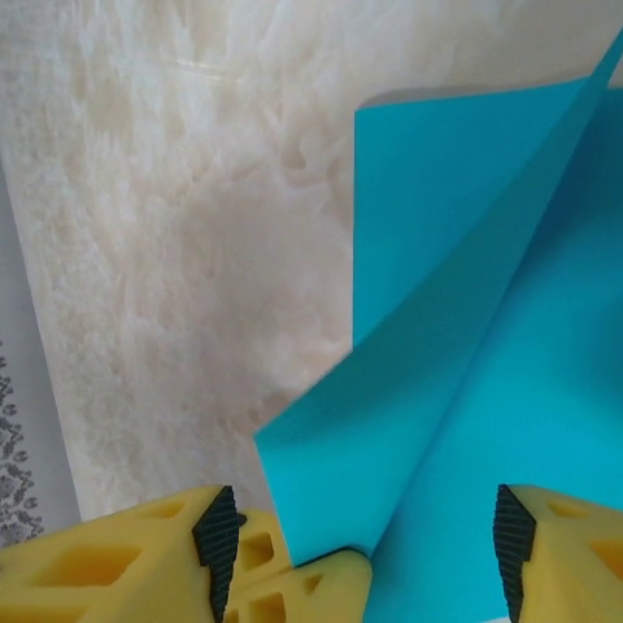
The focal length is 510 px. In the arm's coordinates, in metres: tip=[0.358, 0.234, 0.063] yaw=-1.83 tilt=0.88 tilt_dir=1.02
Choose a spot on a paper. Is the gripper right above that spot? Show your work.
Paper: pixel (561, 379)
Going straight down, the gripper lands at: (520, 430)
Error right in the image ~ 0.009 m
Error up in the image ~ 0.015 m
Image right, in the arm's axes = (cos(yaw), sin(yaw)) = (cos(-1.83), sin(-1.83)) = (-0.256, -0.967)
Image up, in the arm's axes = (-sin(yaw), cos(yaw)) = (0.967, -0.256)
Move = error right * image right + error up * image up = 0.009 * (-0.256, -0.967) + 0.015 * (0.967, -0.256) = (0.012, -0.013) m
Goal = tip + move = (0.358, 0.234) + (0.012, -0.013) = (0.370, 0.221) m
Distance to move = sqrt(0.012**2 + (-0.013)**2) = 0.018 m
Lined up (within 0.02 m)? 0.018 < 0.02, so yes
